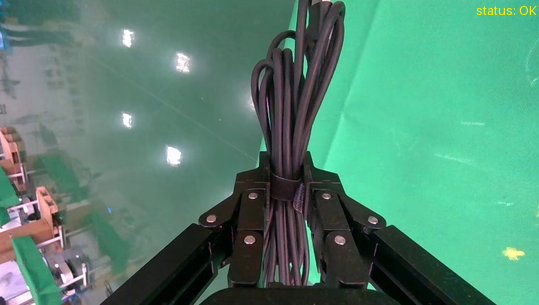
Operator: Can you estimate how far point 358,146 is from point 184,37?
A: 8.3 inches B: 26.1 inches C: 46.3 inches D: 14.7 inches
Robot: D: 14.7 inches
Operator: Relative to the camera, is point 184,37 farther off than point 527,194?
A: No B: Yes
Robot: B: Yes
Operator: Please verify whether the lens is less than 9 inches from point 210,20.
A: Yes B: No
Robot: B: No
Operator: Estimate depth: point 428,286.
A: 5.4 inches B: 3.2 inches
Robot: B: 3.2 inches
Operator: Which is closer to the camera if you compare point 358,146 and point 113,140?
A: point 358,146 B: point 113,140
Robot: A: point 358,146
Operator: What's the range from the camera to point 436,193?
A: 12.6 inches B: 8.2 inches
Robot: A: 12.6 inches
